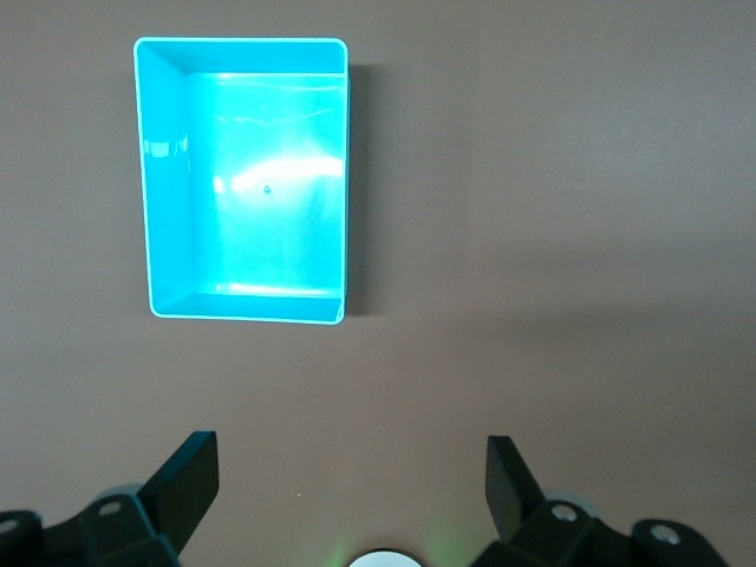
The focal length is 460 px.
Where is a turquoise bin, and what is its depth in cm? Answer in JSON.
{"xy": [245, 117], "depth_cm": 61.2}
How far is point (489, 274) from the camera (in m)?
0.632
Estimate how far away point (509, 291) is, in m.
0.634
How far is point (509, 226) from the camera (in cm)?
61.9
